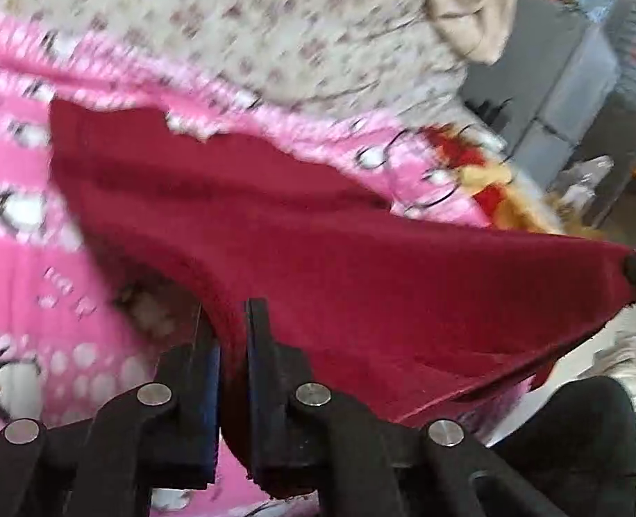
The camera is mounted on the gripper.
- pixel column 89, row 345 depth (cm): 25.0
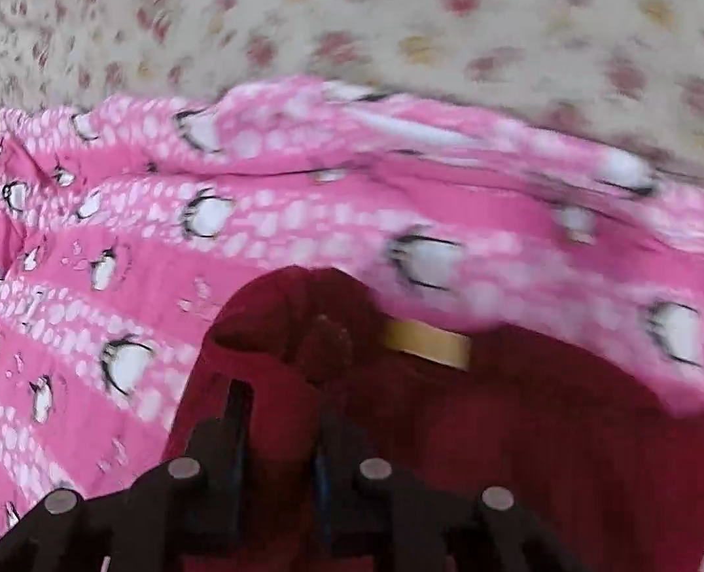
- pixel column 302, row 57 depth (cm): 25.6
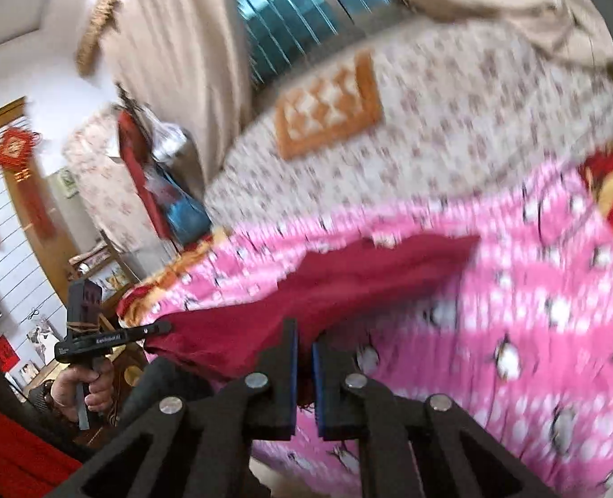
- pixel column 100, row 264 depth (cm): 141.4
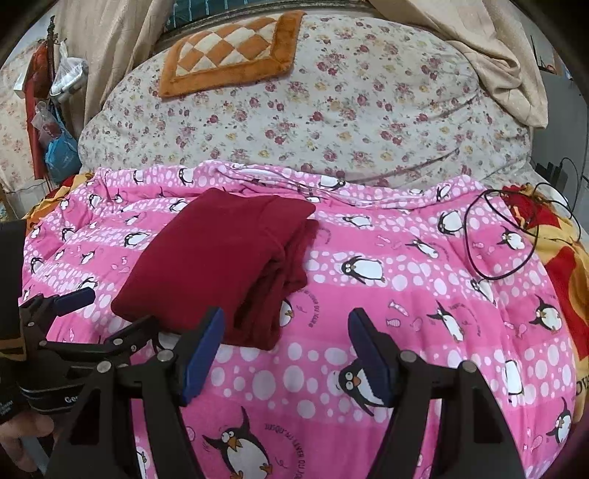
- pixel column 208, row 212 depth (cm): 29.8
